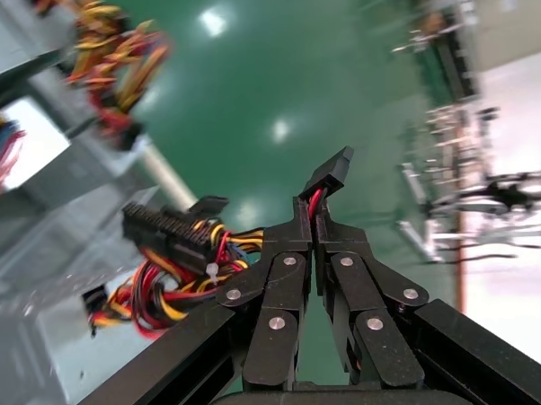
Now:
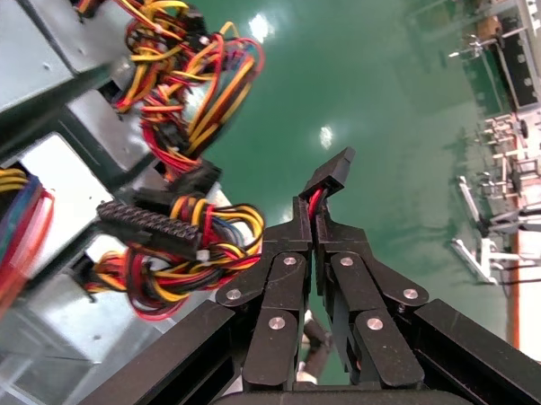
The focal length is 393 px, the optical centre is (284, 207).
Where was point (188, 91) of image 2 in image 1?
[118, 69]
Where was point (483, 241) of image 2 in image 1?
[426, 222]
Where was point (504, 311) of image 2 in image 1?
[451, 289]
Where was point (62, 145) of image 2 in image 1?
[30, 105]
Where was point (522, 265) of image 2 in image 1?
[465, 244]
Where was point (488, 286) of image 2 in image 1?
[434, 265]
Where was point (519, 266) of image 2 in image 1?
[463, 245]
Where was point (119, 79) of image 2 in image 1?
[68, 61]
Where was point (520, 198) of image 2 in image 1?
[462, 182]
